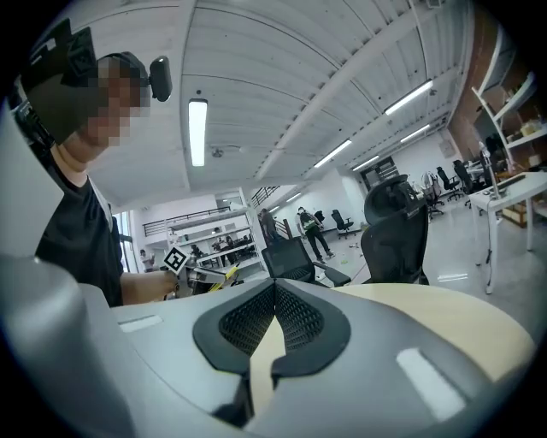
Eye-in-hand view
the surface at (x=193, y=171) camera depth (meters) = 2.46
the surface at (x=182, y=155) depth (from camera) (meters) = 1.67
the surface at (x=184, y=243) camera depth (meters) = 2.24
the surface at (x=232, y=149) depth estimate (meters) = 2.30
nearest pick (the surface at (x=258, y=267), the surface at (x=350, y=210)) = surface at (x=258, y=267)
real distance the surface at (x=258, y=267) to the surface at (x=184, y=243) (meters) = 2.07
the surface at (x=176, y=117) z-depth (meters) = 1.05
d(the surface at (x=350, y=210), the surface at (x=232, y=149)) (meters) = 4.41
